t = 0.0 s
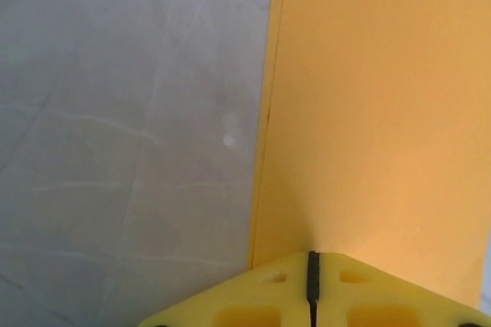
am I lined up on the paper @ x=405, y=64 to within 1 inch no
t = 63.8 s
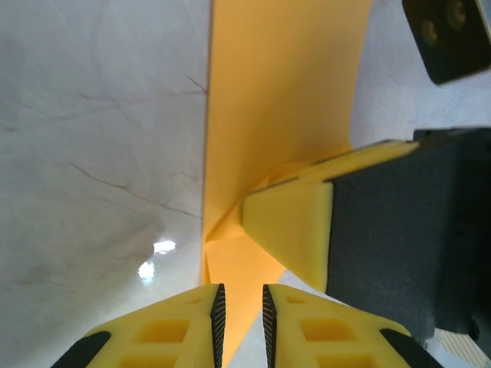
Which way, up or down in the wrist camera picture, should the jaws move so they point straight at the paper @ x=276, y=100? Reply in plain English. Direction: up.
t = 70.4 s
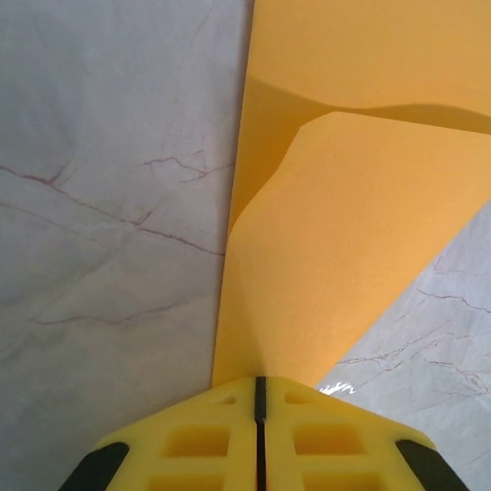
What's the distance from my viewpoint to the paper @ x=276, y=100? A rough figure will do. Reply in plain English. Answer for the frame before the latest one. Looks like 5 inches.
